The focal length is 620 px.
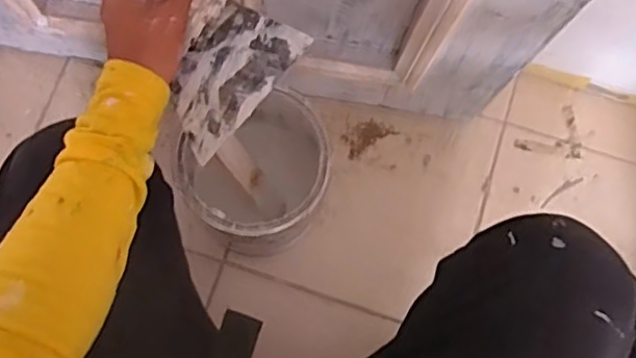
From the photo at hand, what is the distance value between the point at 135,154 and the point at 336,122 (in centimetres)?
45.6

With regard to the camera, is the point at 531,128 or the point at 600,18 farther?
the point at 531,128

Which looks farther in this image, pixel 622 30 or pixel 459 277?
pixel 622 30

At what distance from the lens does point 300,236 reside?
2.813 ft

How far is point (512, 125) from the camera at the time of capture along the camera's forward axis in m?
0.91

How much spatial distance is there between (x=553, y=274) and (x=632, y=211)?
0.48m

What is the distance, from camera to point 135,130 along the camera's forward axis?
0.46 m

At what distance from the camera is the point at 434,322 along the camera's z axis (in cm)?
53.1

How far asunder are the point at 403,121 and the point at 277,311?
12.65 inches

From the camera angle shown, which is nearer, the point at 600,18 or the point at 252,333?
the point at 252,333

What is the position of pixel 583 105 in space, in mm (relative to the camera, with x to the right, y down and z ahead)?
(377, -105, 917)

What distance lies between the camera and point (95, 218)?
44.4 cm

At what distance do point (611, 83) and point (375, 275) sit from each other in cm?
42.7

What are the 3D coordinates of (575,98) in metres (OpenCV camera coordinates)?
(0.366, -0.116, 0.919)

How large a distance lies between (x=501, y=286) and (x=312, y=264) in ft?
1.28

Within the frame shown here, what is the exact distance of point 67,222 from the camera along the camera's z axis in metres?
0.43

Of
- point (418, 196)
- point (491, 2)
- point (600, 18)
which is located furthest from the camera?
point (418, 196)

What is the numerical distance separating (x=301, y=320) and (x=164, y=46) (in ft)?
1.58

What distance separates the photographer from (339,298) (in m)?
0.86

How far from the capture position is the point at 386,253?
0.87 m

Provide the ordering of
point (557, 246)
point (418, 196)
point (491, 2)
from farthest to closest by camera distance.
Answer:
point (418, 196), point (491, 2), point (557, 246)

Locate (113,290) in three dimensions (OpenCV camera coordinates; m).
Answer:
(-0.157, 0.086, 0.469)

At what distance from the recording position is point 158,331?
0.51 m
